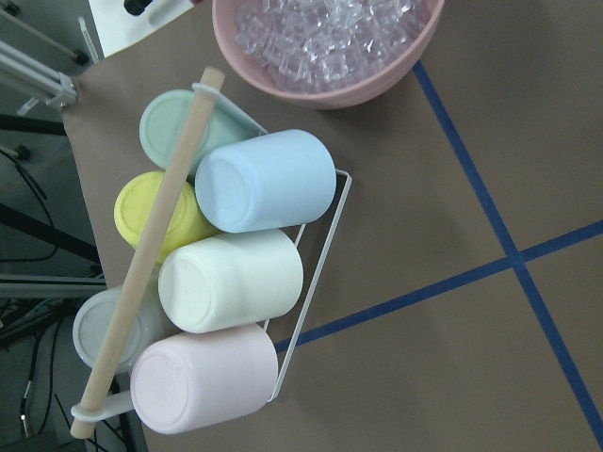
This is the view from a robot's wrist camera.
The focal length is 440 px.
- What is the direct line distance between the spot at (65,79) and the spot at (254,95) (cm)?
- Roughly 25.1 cm
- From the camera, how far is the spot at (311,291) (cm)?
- Roughly 40.6 cm
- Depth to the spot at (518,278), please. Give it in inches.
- Roughly 14.1 in
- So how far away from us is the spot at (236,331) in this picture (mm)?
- Roughly 309 mm
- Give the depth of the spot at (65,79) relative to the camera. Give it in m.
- Roughly 0.529 m
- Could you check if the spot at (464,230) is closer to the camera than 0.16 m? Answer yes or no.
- No
